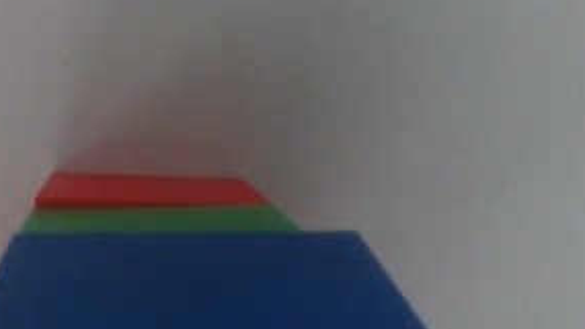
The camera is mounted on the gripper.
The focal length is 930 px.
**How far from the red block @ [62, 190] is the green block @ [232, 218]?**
45 millimetres.

